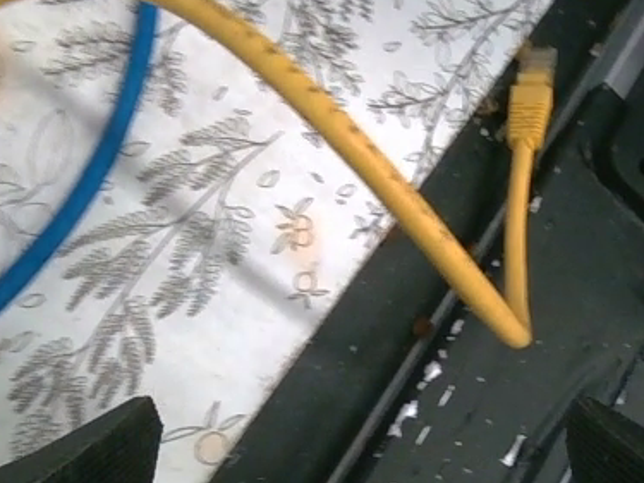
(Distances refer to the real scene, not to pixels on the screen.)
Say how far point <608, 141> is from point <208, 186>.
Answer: That's roughly 13.5 cm.
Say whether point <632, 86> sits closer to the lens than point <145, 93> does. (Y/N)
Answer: N
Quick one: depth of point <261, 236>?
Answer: It's 20.9 cm away.
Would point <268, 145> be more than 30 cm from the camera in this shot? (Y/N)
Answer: N
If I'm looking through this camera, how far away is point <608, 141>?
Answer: Somewhere near 24.7 cm.
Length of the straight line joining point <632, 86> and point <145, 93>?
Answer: They're about 16.7 cm apart.
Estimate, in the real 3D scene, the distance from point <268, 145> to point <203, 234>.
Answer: Roughly 3.3 cm in a straight line.
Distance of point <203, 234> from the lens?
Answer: It's roughly 20.4 cm from the lens.
